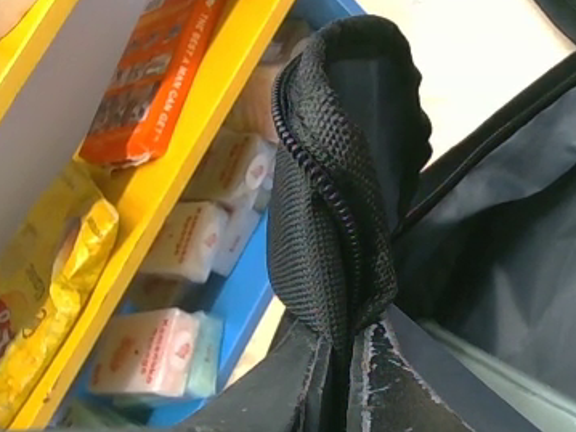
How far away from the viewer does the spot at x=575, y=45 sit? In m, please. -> 0.455 meters
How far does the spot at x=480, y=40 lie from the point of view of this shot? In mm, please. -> 528 millimeters
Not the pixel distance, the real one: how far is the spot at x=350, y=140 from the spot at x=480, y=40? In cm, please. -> 47.6 centimeters
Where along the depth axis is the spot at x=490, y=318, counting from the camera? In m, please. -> 0.382 meters
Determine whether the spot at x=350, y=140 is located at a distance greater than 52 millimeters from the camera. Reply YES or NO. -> YES
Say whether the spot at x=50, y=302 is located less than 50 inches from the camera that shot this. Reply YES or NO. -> YES
